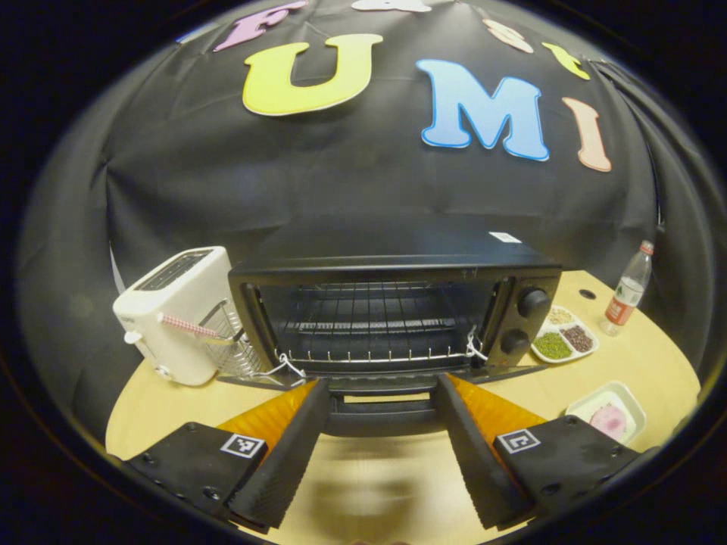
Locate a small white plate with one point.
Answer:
[629, 397]

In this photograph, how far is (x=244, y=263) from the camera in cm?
22.4

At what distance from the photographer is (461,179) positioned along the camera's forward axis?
47.7 centimetres

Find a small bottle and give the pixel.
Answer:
(629, 288)

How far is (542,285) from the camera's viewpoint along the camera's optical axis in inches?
8.12

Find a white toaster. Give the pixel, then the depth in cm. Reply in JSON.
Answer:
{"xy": [175, 314], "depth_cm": 24.3}

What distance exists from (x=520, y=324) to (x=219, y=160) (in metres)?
0.656

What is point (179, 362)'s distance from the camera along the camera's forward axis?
25.1cm

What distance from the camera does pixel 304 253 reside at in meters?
0.237

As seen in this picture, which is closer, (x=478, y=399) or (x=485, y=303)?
(x=478, y=399)

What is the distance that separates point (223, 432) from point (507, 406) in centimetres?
12.7

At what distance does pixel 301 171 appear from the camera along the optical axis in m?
0.465

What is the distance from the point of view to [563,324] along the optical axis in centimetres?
34.1

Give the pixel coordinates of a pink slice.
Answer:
[609,420]

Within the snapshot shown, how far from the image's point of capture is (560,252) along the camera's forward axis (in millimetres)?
546

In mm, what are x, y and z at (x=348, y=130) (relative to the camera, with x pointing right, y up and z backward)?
(-35, 338, -426)

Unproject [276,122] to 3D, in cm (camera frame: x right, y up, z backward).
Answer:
(-19.0, 36.4, -39.9)

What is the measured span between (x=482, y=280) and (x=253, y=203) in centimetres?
49.7

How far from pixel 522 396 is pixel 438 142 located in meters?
0.560

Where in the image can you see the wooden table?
(648, 355)

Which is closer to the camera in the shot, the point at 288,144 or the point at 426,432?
the point at 426,432

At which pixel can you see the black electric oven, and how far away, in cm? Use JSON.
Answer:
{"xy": [391, 265], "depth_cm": 20.1}
